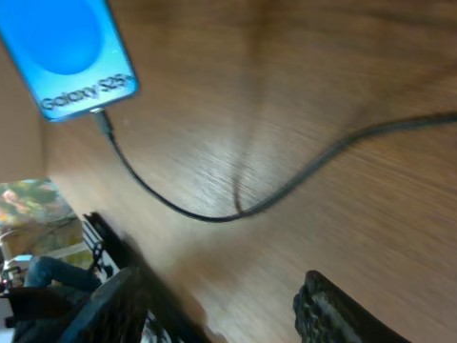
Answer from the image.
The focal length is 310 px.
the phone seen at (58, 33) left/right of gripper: left
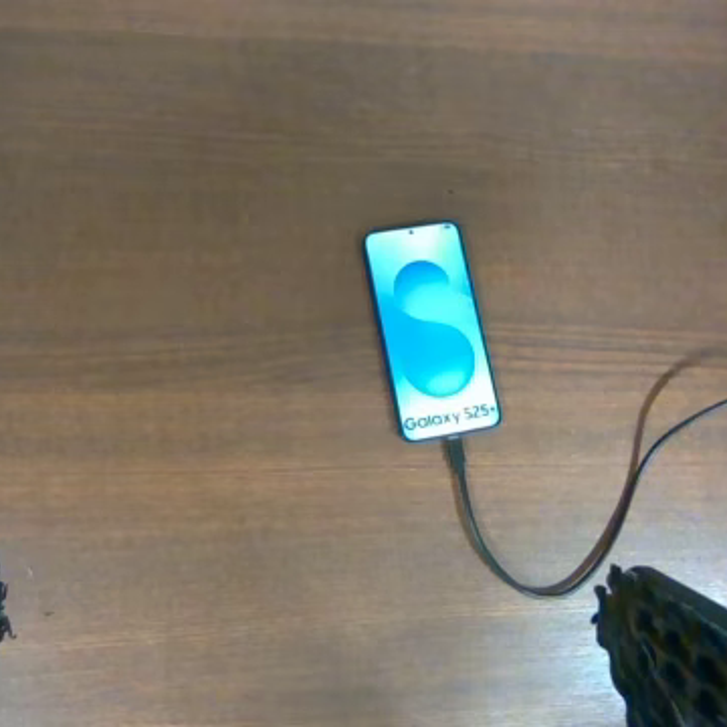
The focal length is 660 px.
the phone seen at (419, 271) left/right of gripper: right
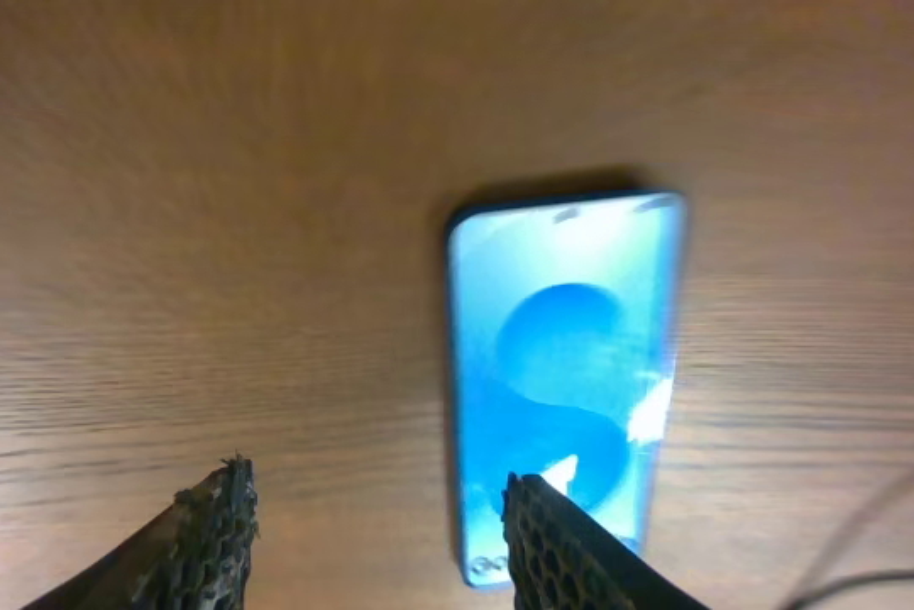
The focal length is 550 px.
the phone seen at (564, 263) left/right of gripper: right
